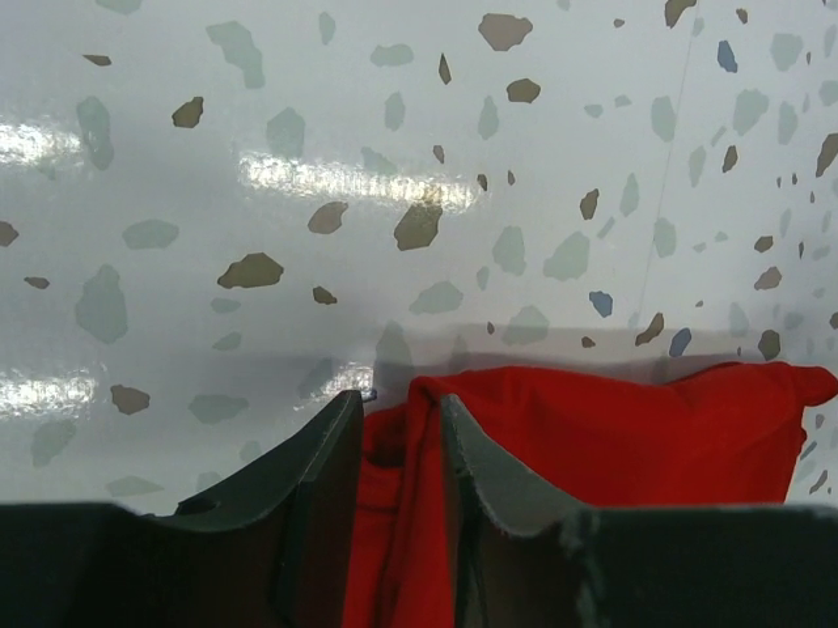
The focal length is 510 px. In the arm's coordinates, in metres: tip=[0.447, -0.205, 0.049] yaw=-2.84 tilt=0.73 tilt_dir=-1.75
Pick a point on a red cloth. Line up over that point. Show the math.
Red cloth: pixel (714, 437)
Where the gripper would land: (364, 368)
Gap right in the picture ≈ 0.134 m
Gap up in the picture ≈ -0.033 m
Picture right, in the arm's axes = (cos(yaw), sin(yaw)) = (cos(-2.84), sin(-2.84)) = (-0.955, -0.297)
Picture up, in the arm's axes = (-sin(yaw), cos(yaw)) = (0.297, -0.955)
Move = gap right × picture right + gap up × picture up = 0.134 × (-0.955, -0.297) + (-0.033) × (0.297, -0.955) = (-0.138, -0.008) m
New position = tip + move = (0.447, -0.205) + (-0.138, -0.008) = (0.309, -0.213) m
Distance to move = √((-0.138)² + (-0.008)²) = 0.138 m
Lined up already (within 0.02 m)? 0.138 ≥ 0.02, so no
